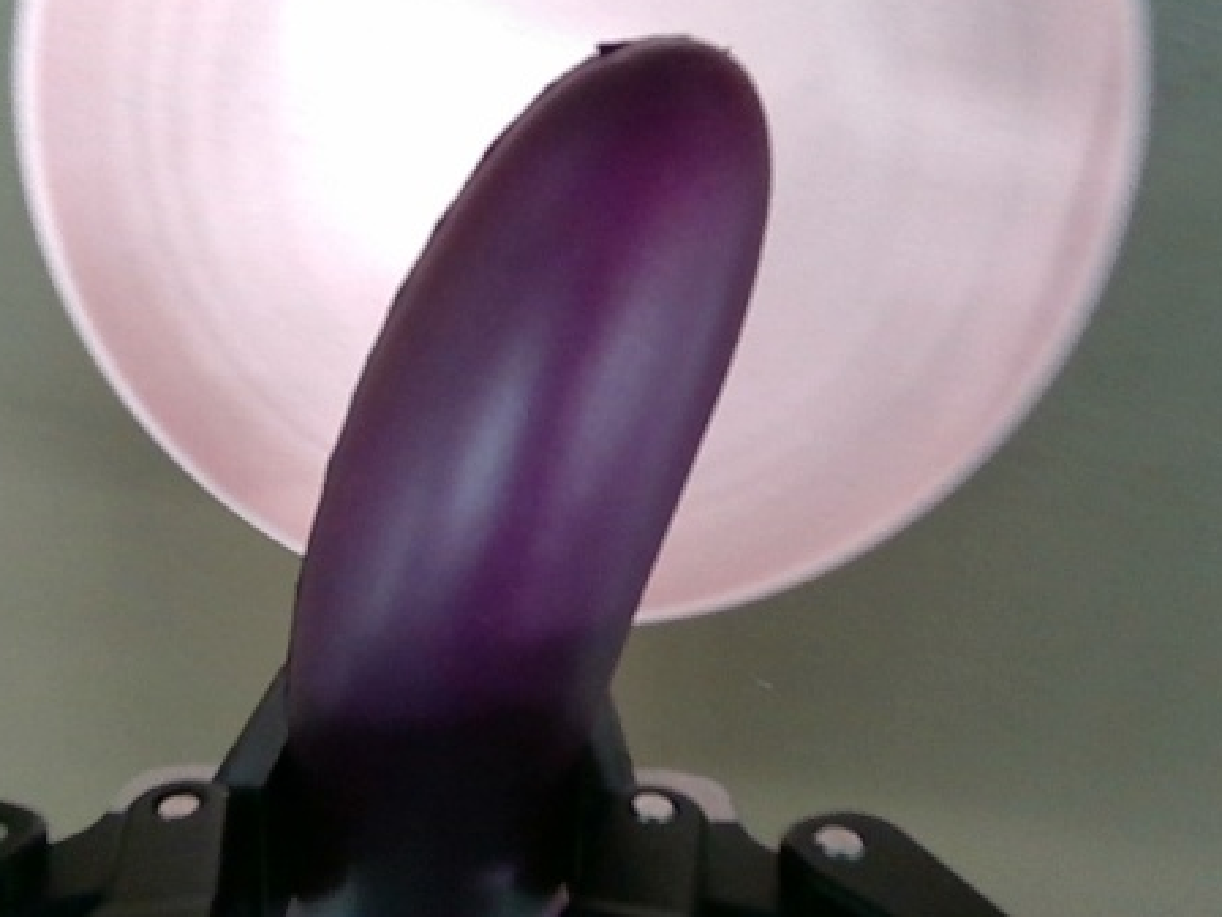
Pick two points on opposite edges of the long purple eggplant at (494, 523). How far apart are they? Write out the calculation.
Actual span ≈ 3.6 cm
Edge pixels: (327, 472), (649, 572)
Apparent span = √((649 - 327)² + (572 - 472)²) = 337 px
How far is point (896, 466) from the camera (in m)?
0.219
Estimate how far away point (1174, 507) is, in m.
0.244
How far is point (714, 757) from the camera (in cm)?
29.0
